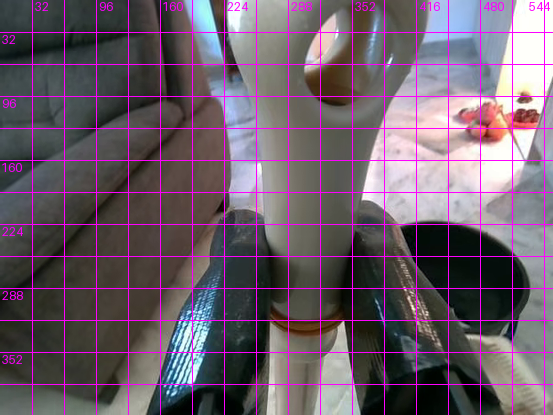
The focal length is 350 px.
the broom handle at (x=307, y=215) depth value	70 millimetres
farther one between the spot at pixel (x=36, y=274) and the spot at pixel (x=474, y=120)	the spot at pixel (x=474, y=120)
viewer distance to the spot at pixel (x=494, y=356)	533 millimetres
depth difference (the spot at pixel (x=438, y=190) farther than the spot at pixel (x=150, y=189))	422 millimetres
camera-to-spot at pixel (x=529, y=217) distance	1100 millimetres
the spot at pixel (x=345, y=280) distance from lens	87 millimetres
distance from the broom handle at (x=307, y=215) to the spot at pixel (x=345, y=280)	25 millimetres
